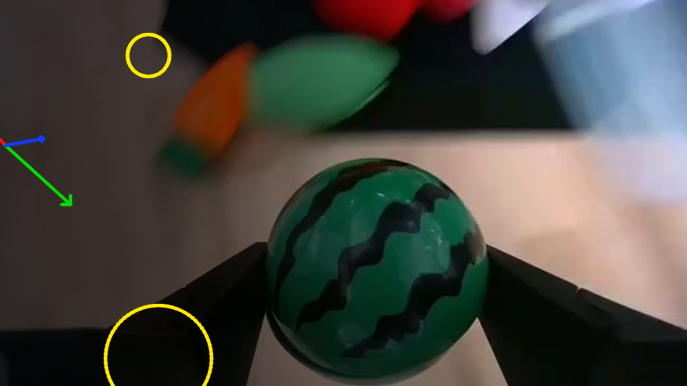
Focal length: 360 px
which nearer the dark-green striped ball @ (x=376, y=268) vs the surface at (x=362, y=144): The dark-green striped ball @ (x=376, y=268).
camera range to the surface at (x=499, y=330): 8.9 cm.
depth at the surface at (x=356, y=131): 24.2 cm.
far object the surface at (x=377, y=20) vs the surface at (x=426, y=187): The surface at (x=377, y=20).
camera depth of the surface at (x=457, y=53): 23.9 cm.
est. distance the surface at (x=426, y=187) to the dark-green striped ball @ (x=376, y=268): 2.5 cm.
